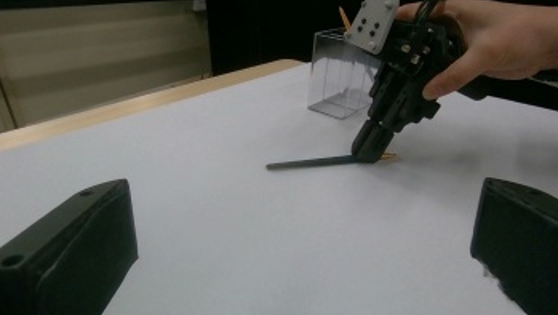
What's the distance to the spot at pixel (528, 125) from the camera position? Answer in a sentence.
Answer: Along the camera's viewing axis, the spot at pixel (528, 125) is 48.4 cm out.
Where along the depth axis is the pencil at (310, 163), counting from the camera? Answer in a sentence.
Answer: Seen from the camera, the pencil at (310, 163) lies at a depth of 35.4 cm.
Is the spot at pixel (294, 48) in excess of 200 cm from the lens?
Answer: no
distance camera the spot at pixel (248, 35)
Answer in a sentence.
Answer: The camera is separated from the spot at pixel (248, 35) by 151.0 cm.
